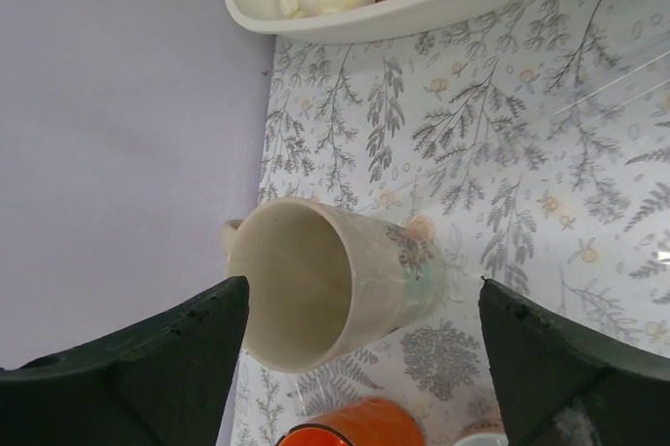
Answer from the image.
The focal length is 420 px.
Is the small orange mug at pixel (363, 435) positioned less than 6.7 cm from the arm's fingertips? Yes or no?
no

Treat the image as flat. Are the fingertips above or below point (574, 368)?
above

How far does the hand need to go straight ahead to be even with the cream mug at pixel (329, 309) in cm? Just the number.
6.0

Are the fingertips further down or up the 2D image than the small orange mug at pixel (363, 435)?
up

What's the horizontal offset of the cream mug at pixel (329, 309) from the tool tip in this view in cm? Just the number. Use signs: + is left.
2.3

